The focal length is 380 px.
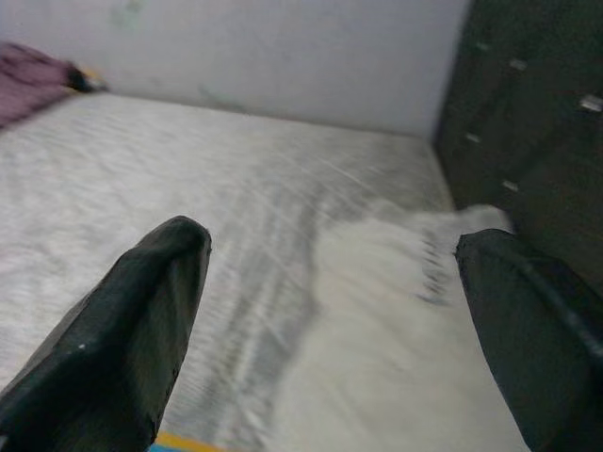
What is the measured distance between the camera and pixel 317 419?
1.217 ft

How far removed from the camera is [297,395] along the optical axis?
1.342 feet

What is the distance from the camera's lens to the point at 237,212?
0.873 metres

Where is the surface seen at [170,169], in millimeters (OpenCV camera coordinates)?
(-346, -142, 1019)

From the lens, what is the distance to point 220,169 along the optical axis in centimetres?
103.7

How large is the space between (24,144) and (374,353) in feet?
3.740

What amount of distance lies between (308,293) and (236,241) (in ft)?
0.645

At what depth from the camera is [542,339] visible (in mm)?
70

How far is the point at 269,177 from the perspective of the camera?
102.4 cm

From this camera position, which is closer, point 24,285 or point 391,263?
point 391,263

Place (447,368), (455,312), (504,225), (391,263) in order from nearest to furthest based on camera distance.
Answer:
(447,368) → (455,312) → (391,263) → (504,225)

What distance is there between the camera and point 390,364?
0.383 m

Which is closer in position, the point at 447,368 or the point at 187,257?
the point at 187,257

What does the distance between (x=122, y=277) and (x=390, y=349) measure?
373 millimetres

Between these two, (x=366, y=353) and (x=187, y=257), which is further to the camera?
(x=366, y=353)

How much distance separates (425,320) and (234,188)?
0.650 meters

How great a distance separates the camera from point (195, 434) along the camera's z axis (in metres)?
0.466

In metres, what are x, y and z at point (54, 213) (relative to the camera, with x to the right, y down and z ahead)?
(-0.522, -0.020, 0.814)

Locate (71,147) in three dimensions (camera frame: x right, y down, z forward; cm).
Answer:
(-64.7, -21.3, 108.3)

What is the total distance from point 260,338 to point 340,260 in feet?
0.570

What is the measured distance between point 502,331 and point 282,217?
0.796 meters

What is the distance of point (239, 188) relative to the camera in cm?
96.3

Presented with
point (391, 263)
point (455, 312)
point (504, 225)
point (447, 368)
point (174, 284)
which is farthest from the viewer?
point (504, 225)
